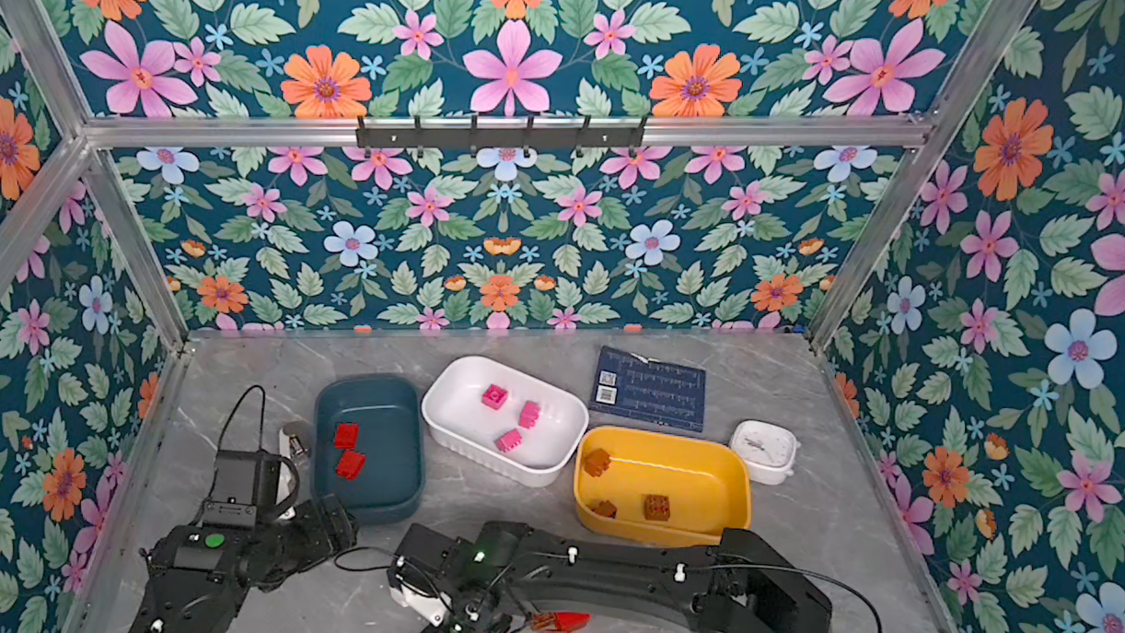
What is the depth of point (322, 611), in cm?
90.6
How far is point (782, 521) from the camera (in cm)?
99.2
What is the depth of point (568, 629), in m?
0.88
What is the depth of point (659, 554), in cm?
54.2
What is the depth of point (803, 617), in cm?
51.8
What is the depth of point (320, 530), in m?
0.73
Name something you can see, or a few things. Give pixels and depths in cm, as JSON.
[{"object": "red lego brick", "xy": [350, 468], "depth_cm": 103.4}, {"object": "white plastic container", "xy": [539, 448], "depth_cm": 106.4}, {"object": "teal plastic container", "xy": [389, 466], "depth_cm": 103.4}, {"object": "small white round dish", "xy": [769, 451], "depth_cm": 102.4}]
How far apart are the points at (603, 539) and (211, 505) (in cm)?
54.9
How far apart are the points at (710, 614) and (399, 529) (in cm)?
57.0
